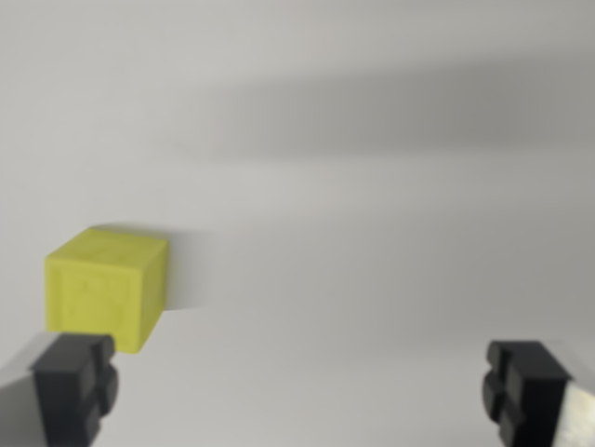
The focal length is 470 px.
The depth of the spot at (99, 31) is 28cm.
Looking through the camera, the spot at (486, 288) is about 31cm away.
Between the spot at (180, 99) and the spot at (117, 15), the distance is 6cm.
From the viewpoint of this photo, the spot at (543, 69) is 28cm away.
The range from the camera to the spot at (145, 153) is 30cm.
